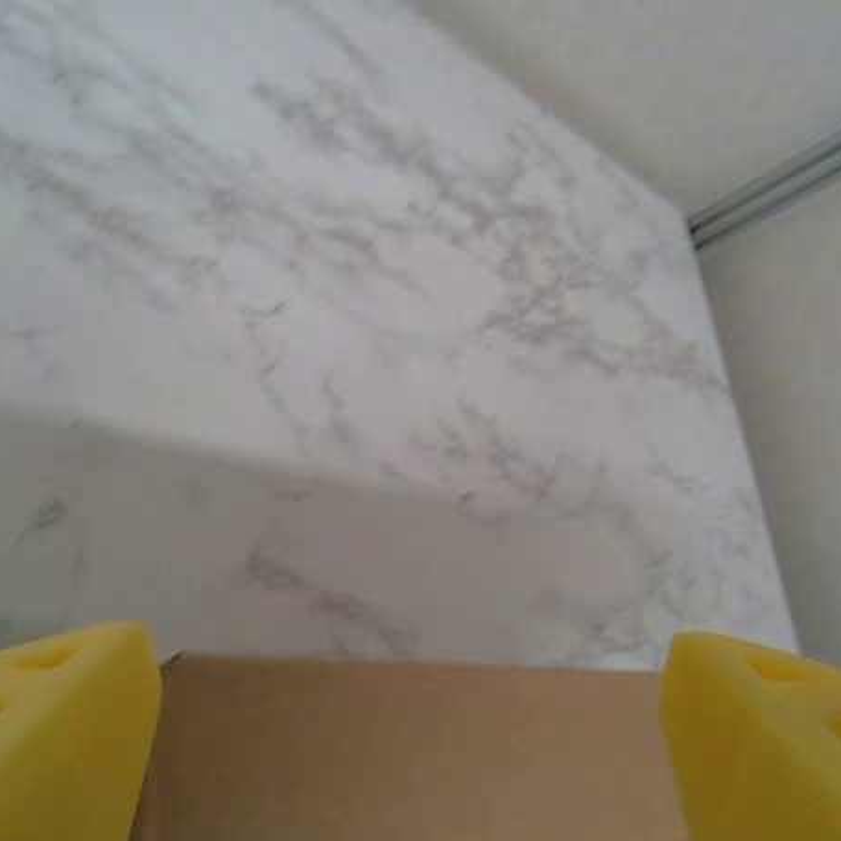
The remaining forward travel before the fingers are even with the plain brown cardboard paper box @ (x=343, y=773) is 0.7 centimetres.
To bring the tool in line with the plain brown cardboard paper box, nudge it left.
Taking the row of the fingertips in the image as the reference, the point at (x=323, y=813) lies below it.
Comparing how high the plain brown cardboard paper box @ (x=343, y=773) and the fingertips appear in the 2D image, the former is lower.
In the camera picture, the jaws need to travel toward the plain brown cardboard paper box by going down.
